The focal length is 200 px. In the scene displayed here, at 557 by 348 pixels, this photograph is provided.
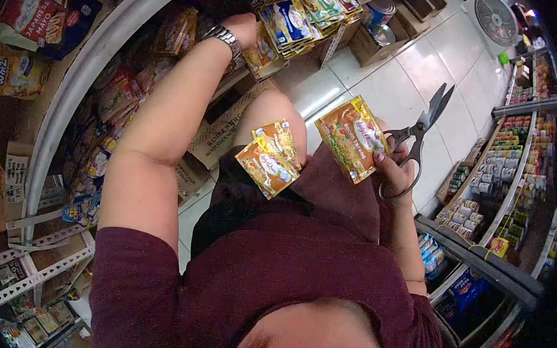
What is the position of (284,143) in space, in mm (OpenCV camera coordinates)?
(12, -60, 395)

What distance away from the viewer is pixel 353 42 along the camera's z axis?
81.4 centimetres

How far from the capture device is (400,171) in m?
0.248

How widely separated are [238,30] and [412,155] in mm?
317

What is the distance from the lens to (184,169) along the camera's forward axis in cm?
63.2

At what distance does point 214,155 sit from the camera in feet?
1.849

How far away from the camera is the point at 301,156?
1.482ft

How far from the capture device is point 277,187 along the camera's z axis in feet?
1.252

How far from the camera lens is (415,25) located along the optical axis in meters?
0.903

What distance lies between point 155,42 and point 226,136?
324 mm

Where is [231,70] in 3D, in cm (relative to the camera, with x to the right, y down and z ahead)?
(-9.9, -22.3, 38.7)

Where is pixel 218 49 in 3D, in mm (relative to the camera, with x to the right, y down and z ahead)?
(-78, -168, 228)

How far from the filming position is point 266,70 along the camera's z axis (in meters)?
0.418

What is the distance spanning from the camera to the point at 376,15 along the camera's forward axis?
0.565 meters
